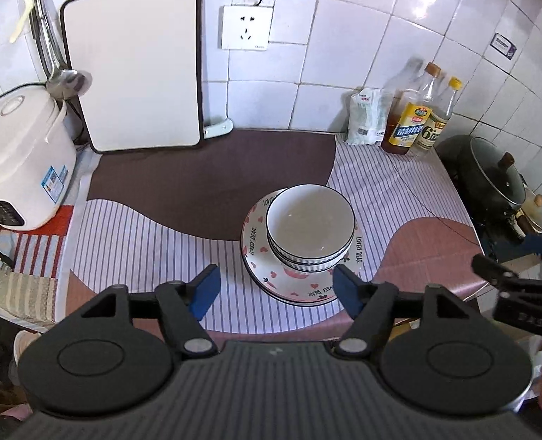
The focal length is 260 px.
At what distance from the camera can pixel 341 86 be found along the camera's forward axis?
0.512m

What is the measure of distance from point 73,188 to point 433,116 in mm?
811

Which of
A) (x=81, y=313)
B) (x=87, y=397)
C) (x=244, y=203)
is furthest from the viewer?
(x=244, y=203)

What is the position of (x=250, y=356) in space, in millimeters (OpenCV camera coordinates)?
(-5, 34, 61)

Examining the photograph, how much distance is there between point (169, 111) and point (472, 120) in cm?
85.8

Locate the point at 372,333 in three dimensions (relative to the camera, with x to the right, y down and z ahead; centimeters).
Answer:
(2.9, 3.2, 6.7)

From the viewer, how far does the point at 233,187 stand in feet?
1.521

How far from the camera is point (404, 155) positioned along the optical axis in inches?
23.69

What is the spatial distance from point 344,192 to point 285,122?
0.696ft

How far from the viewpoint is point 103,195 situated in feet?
1.346

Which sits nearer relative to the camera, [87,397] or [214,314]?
[87,397]

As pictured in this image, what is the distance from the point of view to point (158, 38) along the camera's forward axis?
32.6 centimetres

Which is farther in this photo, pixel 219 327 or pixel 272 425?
pixel 219 327

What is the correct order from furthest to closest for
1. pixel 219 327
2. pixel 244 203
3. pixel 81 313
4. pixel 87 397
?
pixel 244 203 → pixel 219 327 → pixel 81 313 → pixel 87 397

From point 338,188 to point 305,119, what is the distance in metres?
0.190

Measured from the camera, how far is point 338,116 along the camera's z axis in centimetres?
57.6

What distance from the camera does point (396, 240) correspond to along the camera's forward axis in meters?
0.454

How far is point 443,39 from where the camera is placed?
0.408 meters

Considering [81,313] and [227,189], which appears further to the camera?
[227,189]

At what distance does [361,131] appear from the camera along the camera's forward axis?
1.804ft

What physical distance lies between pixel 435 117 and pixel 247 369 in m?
0.693

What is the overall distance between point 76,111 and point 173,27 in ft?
0.829

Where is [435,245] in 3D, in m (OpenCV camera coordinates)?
(0.332, 0.052, 0.465)
